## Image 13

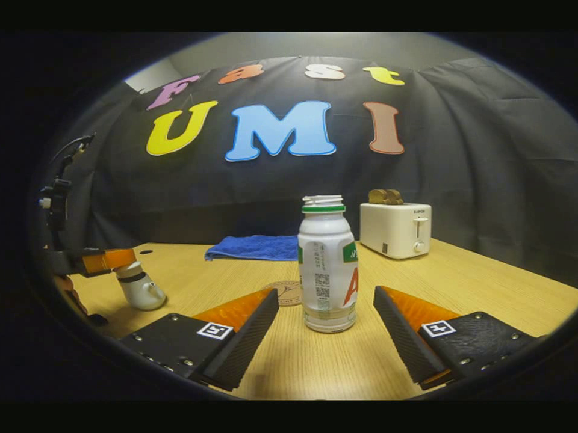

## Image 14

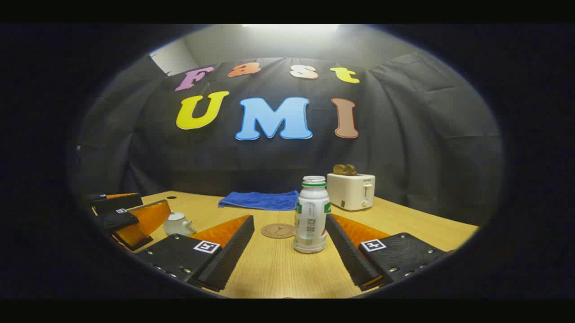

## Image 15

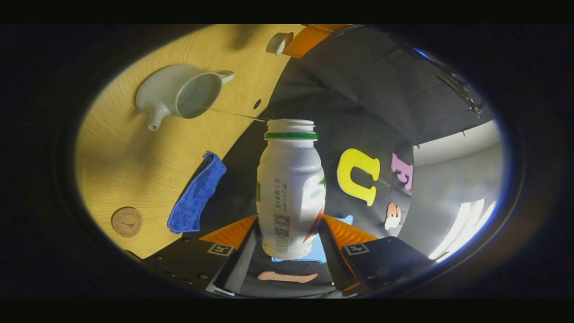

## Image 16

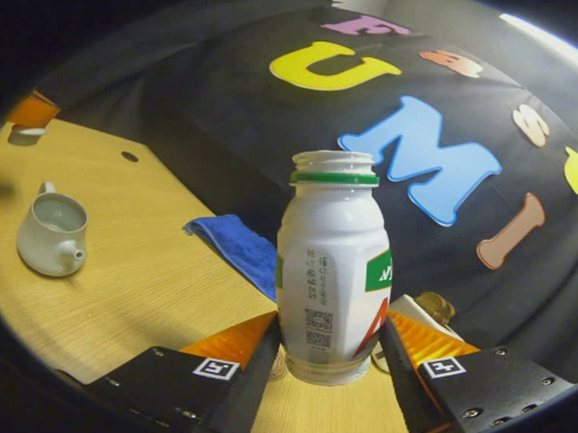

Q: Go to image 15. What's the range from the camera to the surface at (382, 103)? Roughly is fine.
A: 70 cm
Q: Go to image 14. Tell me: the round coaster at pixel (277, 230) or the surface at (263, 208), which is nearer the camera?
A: The round coaster at pixel (277, 230)
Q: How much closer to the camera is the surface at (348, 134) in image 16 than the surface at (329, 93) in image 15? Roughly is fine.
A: 18 cm
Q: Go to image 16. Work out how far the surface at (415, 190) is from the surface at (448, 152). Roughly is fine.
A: 14 cm
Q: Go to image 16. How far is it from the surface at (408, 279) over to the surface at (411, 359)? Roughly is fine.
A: 49 cm
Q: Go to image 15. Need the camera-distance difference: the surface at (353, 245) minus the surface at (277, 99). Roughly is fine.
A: -63 cm
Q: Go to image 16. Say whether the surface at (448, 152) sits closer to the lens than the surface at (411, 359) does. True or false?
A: False
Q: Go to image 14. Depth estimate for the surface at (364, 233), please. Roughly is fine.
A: 10 cm
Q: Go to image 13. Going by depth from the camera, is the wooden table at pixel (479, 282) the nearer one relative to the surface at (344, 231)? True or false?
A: False
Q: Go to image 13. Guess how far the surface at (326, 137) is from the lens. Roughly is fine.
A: 59 cm
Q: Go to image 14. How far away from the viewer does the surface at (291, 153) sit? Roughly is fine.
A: 66 cm
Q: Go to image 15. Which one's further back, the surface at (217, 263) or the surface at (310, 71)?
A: The surface at (310, 71)
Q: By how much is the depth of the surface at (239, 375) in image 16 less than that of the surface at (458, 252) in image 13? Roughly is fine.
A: 30 cm
